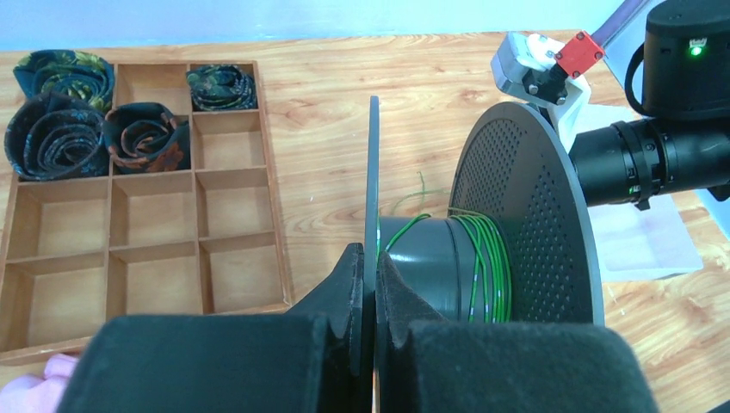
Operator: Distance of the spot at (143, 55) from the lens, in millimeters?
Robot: 536 mm
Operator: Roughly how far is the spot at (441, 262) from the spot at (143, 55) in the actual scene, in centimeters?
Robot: 57.8 cm
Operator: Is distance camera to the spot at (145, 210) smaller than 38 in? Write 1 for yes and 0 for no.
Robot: 1
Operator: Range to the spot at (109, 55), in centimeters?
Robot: 52.4 cm
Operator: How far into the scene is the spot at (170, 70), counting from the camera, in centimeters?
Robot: 49.4 cm
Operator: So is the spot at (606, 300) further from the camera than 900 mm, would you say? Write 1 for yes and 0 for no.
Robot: 0
